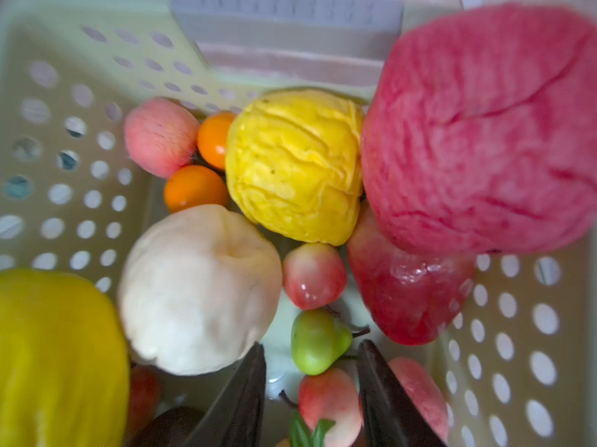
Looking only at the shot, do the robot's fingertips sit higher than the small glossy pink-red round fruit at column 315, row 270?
No.
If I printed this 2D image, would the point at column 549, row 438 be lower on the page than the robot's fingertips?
Yes.
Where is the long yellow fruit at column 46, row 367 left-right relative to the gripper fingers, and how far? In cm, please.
Left 8.8 centimeters.
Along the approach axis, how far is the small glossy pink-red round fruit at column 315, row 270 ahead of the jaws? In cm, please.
4.1 centimeters.
